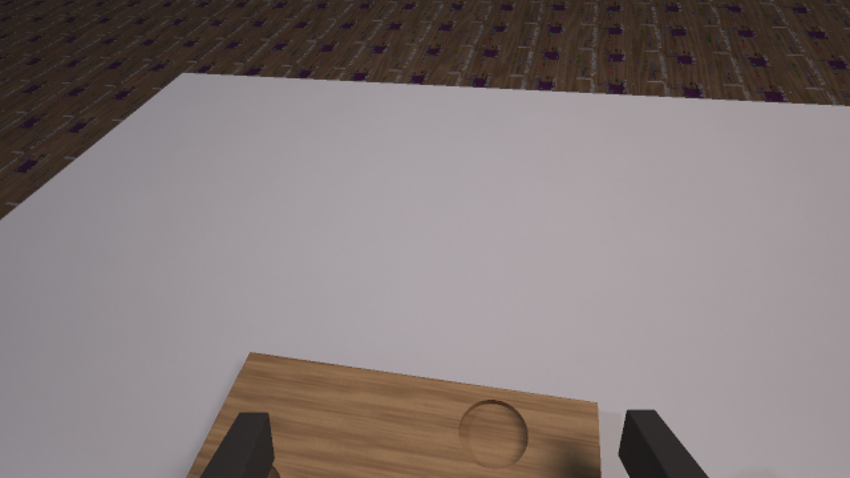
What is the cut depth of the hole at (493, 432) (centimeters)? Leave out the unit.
0.4

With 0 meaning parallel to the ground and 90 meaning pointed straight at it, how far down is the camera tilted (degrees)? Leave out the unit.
46

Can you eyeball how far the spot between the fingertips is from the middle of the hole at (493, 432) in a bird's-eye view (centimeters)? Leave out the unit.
1.9

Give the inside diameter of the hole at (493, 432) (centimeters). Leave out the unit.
2.5

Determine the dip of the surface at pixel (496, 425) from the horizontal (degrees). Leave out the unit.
0

